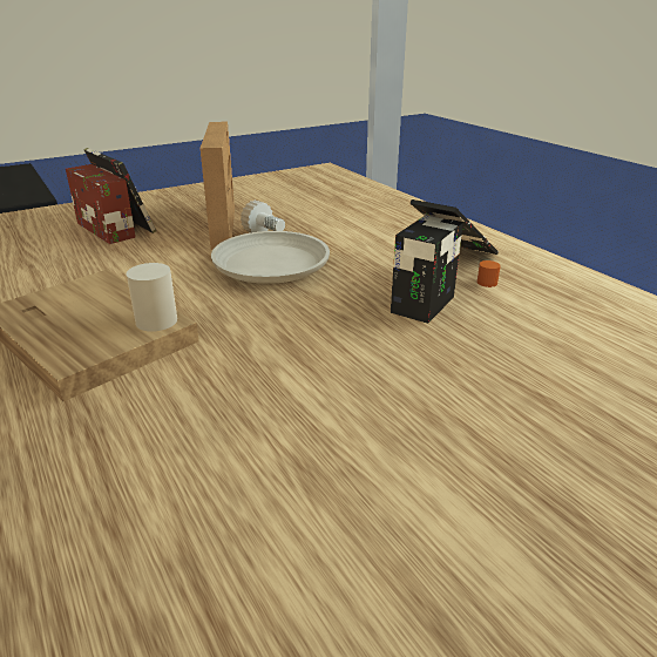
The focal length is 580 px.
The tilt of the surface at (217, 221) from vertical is 0°.
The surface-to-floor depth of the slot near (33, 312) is 0.4 centimetres.
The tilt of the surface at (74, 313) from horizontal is 0°.
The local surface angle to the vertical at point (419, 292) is 0°.
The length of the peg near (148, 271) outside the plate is 5.6 centimetres.
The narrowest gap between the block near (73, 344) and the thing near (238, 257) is 10.3 centimetres.
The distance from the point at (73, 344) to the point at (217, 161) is 32.5 centimetres.
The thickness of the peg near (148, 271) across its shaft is 4.1 centimetres.
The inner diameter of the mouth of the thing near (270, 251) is 14.5 centimetres.
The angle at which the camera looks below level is 30°.
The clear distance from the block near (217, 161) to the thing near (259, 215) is 1.4 centimetres.
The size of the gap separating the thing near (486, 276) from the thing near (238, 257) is 18.9 centimetres.
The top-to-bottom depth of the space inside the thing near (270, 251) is 1.5 centimetres.
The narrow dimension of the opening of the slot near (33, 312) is 1.5 centimetres.
